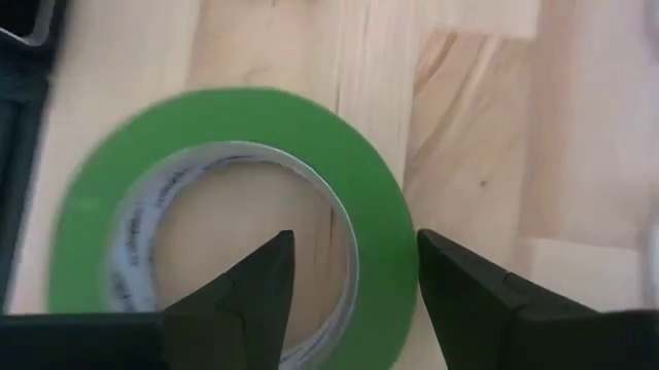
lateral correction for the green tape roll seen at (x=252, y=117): Left
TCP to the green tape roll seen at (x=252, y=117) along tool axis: 1 cm
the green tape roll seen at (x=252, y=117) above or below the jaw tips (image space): Above
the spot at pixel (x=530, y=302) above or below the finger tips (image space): Below
